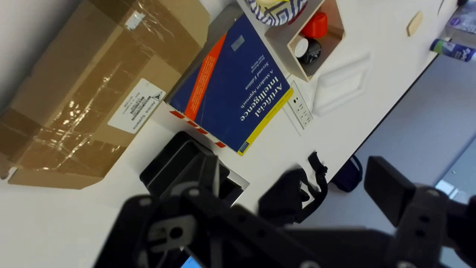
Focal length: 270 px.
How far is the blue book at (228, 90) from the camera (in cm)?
46.7
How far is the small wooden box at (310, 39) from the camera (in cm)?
54.4
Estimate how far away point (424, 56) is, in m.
1.133
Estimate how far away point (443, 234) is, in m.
0.085
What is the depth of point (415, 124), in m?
2.741
